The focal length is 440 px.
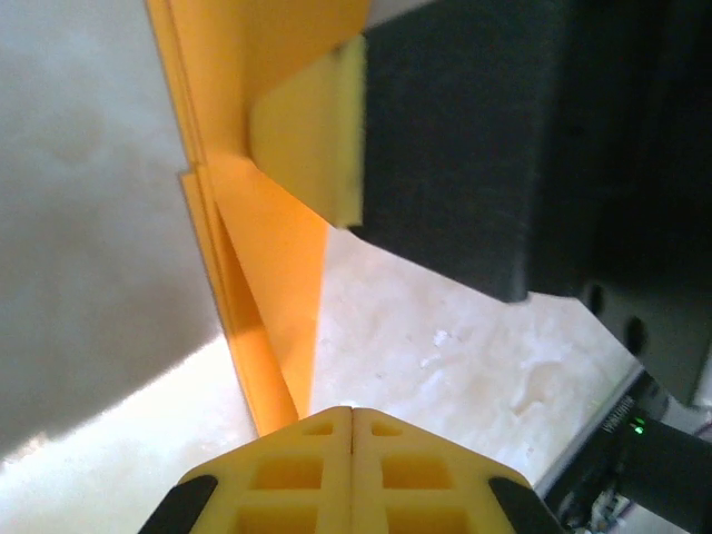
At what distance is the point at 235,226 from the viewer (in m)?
0.11

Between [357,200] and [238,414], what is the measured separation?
73mm

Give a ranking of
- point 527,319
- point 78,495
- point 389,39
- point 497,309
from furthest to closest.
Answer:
point 527,319
point 497,309
point 78,495
point 389,39

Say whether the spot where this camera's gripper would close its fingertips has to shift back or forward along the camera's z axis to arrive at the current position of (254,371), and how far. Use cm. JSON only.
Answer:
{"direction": "forward", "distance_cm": 2.7}

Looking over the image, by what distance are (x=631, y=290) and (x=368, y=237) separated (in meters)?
0.05

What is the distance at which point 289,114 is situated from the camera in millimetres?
88

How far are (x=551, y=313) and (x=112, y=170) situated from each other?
0.21 m

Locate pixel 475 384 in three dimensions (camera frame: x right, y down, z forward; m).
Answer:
(0.057, 0.051, 0.195)

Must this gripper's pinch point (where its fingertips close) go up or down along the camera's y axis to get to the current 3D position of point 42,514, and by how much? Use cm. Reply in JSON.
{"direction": "down", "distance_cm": 1.9}

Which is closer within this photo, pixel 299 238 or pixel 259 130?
pixel 259 130

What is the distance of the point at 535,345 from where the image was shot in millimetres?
224

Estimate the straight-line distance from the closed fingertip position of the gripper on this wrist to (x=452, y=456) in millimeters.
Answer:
29

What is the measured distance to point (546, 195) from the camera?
0.08 meters

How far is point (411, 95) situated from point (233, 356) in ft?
0.26

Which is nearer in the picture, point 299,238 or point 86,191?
point 86,191

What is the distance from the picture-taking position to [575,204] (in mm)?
79

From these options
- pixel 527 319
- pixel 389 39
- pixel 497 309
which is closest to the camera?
pixel 389 39

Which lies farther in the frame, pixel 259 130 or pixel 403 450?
pixel 259 130

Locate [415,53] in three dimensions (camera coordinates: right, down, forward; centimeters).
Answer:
(1.1, -3.5, 7.1)

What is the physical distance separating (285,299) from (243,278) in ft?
0.05

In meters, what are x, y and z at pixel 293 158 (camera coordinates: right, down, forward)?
(-0.011, -0.023, 0.091)

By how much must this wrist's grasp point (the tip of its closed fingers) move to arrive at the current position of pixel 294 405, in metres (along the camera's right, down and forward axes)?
(-0.017, 0.006, 0.038)

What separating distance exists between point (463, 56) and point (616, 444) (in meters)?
0.34

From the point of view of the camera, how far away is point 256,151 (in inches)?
4.03

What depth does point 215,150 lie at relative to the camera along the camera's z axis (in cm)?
10.1

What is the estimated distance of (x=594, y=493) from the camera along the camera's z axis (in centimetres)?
30.5

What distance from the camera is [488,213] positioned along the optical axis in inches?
3.02
